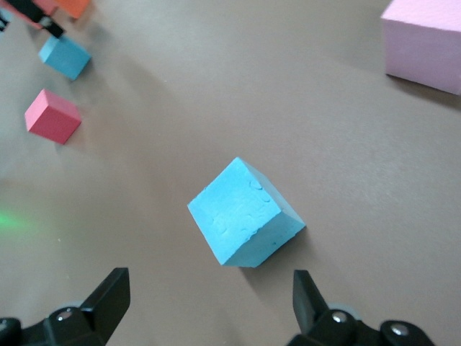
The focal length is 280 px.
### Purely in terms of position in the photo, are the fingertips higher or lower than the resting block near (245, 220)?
lower

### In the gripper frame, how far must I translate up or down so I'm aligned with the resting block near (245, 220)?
up by 2.2 centimetres

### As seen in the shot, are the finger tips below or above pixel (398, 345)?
above

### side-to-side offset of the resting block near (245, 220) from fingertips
right by 2.1 centimetres

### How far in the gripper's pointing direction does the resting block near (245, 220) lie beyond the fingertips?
4.1 centimetres

